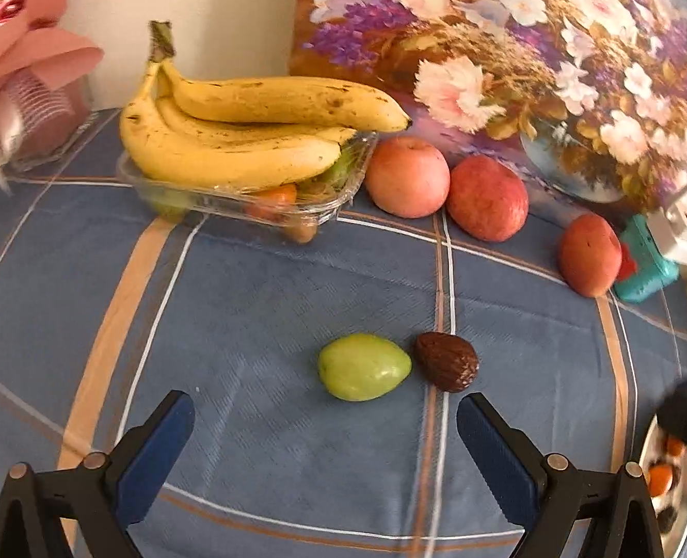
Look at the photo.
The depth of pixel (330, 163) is 21 centimetres.
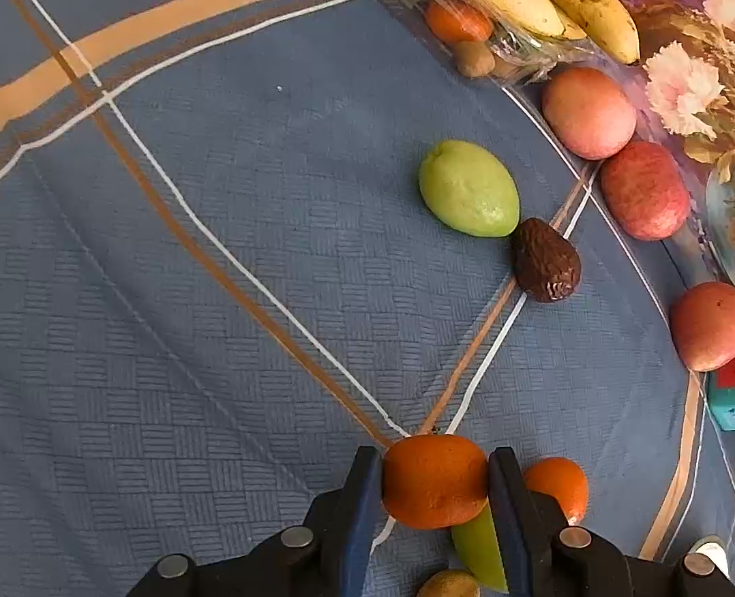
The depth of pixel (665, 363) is 26 centimetres.
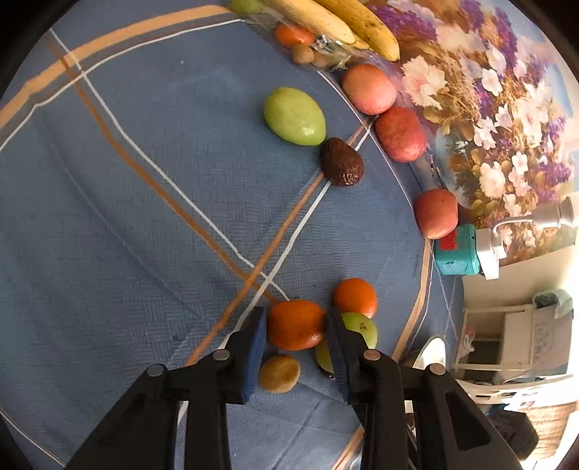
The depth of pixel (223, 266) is 12 centimetres.
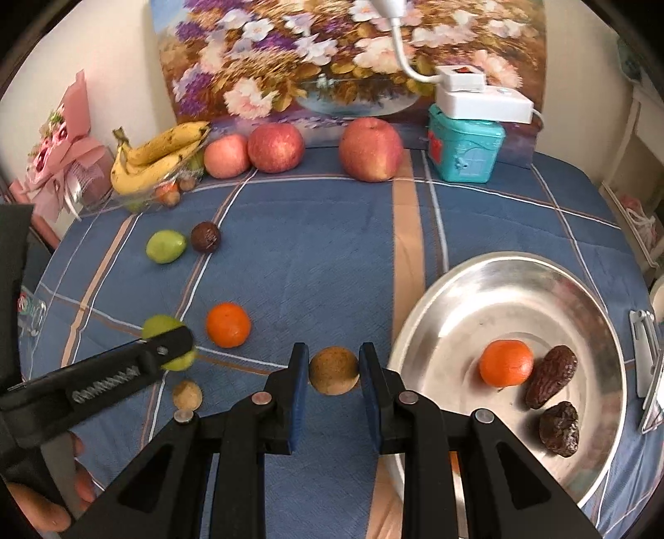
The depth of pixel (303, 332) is 19 centimetres.
